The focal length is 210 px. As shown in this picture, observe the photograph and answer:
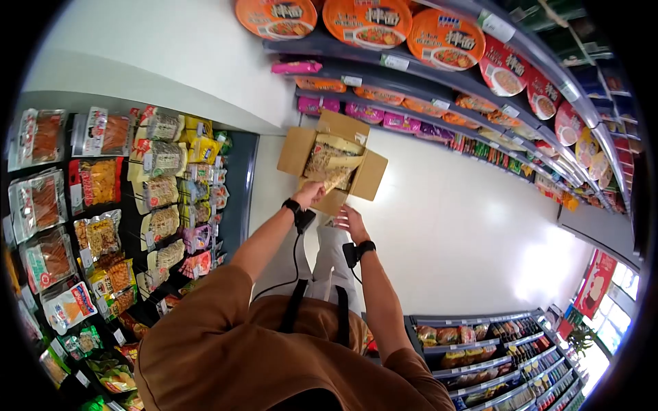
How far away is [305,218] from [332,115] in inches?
20.94

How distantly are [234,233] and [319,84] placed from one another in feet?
3.415

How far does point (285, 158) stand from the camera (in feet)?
3.076

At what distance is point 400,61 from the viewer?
41.2cm

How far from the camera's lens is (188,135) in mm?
808

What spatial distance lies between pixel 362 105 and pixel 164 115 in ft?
2.996

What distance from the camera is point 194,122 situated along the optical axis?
2.955ft

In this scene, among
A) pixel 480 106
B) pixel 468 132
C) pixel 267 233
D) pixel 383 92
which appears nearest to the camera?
pixel 267 233

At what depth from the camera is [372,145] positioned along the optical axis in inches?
60.32

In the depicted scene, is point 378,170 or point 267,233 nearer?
point 267,233

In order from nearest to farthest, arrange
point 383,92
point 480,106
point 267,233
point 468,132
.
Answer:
1. point 267,233
2. point 480,106
3. point 383,92
4. point 468,132

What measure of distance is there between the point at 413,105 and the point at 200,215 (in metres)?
1.138

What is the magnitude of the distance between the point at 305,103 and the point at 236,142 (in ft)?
1.637

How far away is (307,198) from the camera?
0.619 meters

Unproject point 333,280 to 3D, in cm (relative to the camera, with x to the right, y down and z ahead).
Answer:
(2.7, 25.0, 67.3)

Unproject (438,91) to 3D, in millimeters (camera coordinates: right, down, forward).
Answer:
(394, -395, 585)

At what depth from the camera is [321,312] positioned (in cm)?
52.1

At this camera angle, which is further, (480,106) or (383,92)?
(383,92)

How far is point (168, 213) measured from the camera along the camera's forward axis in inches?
30.19

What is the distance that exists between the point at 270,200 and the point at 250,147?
448 mm

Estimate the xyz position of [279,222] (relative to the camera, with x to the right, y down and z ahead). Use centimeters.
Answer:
(-10.9, 4.4, 50.3)

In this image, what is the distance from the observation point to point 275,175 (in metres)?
1.481
